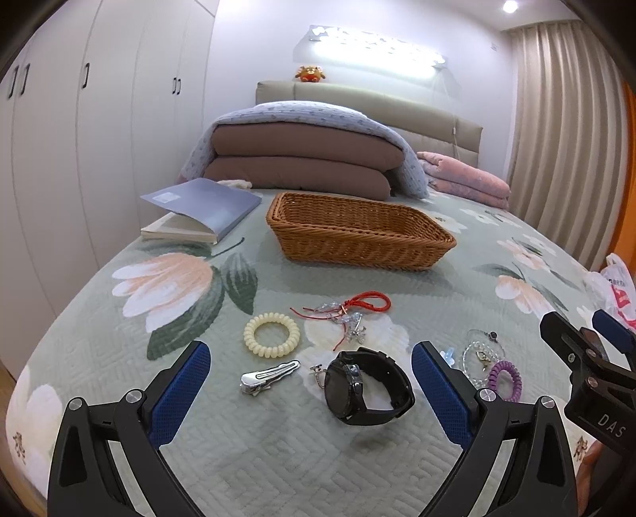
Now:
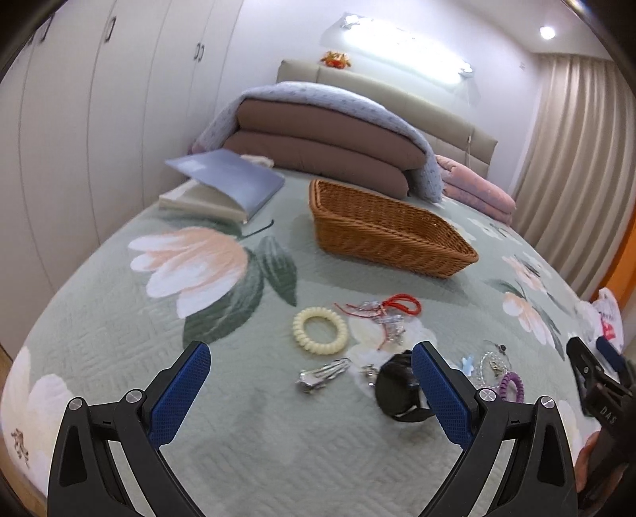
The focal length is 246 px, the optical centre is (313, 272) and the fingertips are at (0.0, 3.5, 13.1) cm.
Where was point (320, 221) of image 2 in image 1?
[276, 231]
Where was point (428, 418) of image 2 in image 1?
[390, 421]
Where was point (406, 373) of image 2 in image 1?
[343, 371]
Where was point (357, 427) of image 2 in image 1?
[303, 430]
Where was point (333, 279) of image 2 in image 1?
[296, 286]
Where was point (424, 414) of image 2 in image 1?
[373, 416]
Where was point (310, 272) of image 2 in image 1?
[273, 281]
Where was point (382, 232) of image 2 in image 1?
[340, 232]
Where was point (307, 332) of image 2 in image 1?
[258, 337]
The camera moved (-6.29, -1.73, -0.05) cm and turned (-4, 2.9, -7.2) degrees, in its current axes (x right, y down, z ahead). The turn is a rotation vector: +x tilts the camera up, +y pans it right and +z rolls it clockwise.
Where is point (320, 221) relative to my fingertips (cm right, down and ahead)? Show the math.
In image 1: (276, 231)
Lens distortion: small
Corrected for the turn = (276, 231) rotated by (4, -2.9, 7.2) degrees = (269, 207)
Parallax in x = 269 - 320 = -51 px
Pixels from centre = 269 - 313 = -44 px
Depth = (focal length · move right - pixels from centre · move ahead) / parallax = (246 · (-6.29) - (-44) · (-0.05)) / (-51) = (-1547.34 - 2.2) / (-51) = -1549.54 / (-51) = 30.4 cm
Right of the camera = (x - centre x) · depth / focal length = (320 - 313) · 30.4 / 246 = 0.9 cm
Down from the camera = (y - centre y) · depth / focal length = (221 - 272) · 30.4 / 246 = -6.3 cm
Offset = (right, down, depth) - fingertips = (0.9, -6.3, 30.4) - (0.0, 3.5, 13.1) = (0.9, -9.8, 17.3) cm
Between the fingers? no
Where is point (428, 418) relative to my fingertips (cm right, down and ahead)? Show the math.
In image 1: (390, 421)
Lens distortion: too large to triangulate
Depth by eye ≈ 17.1 cm
Right of the camera ≈ 10.1 cm
Down from the camera ≈ 12.9 cm
Offset = (right, down, depth) - fingertips = (10.1, 12.9, 17.1) - (0.0, 3.5, 13.1) = (10.1, 9.4, 4.0) cm
Between the fingers? no
